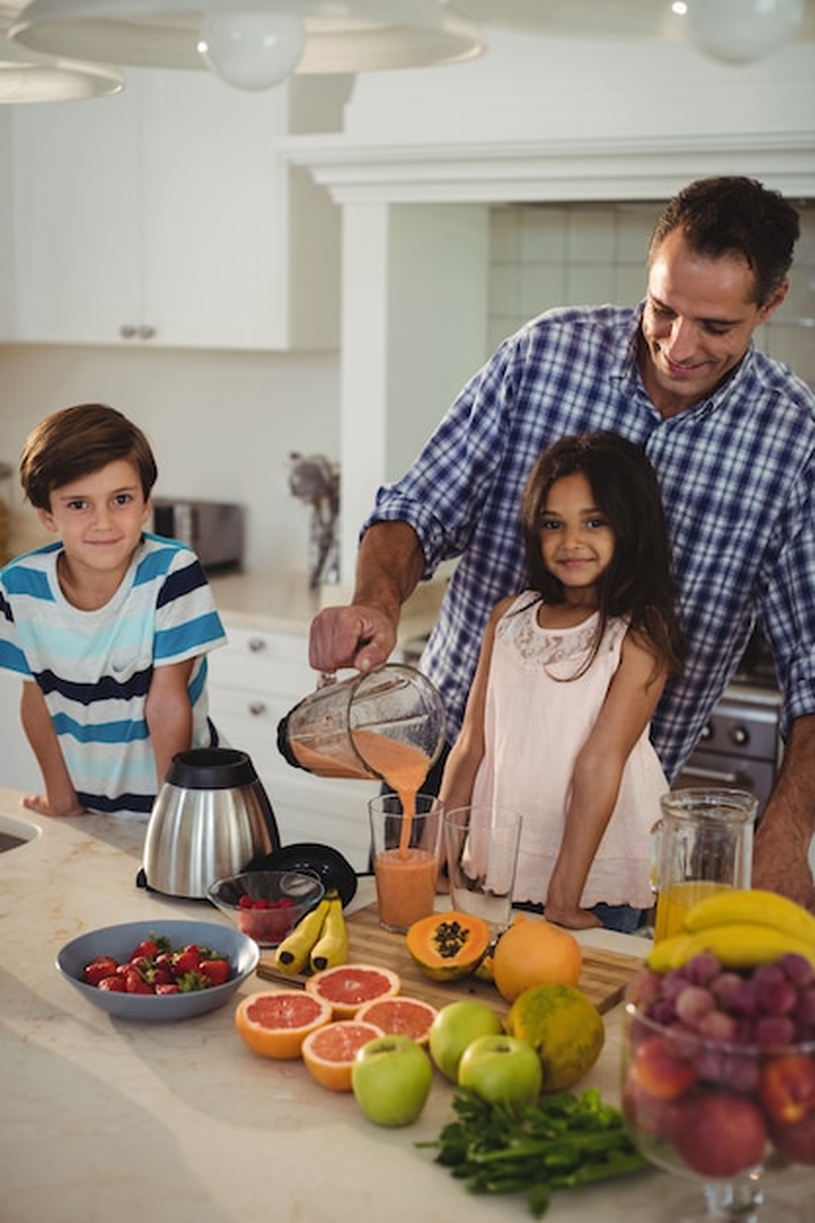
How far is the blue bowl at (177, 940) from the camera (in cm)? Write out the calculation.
Opposite edges: (56, 964), (258, 964)
True size ≈ 20.7 cm
Size in the image = 258 − 56 = 202 px
Focal length ≈ 1580 px
Depth = focal length × true size ÷ size in the image = 1580 × 20.7 ÷ 202 = 161.9 cm
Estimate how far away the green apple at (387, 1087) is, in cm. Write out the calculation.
Opposite edges: (391, 1037), (391, 1128)
True size ≈ 7.8 cm
Size in the image = 1128 − 1037 = 91 px
Depth = focal length × true size ÷ size in the image = 1580 × 7.8 ÷ 91 = 135.4 cm
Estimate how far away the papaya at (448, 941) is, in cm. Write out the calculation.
Opposite edges: (406, 944), (490, 944)
True size ≈ 8.7 cm
Size in the image = 490 − 406 = 84 px
Depth = focal length × true size ÷ size in the image = 1580 × 8.7 ÷ 84 = 163.6 cm
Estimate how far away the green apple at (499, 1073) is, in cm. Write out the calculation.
Opposite edges: (457, 1073), (542, 1072)
True size ≈ 7.3 cm
Size in the image = √((542 − 457)² + (1073 − 1072)²) = 85 px
Depth = focal length × true size ÷ size in the image = 1580 × 7.3 ÷ 85 = 135.7 cm
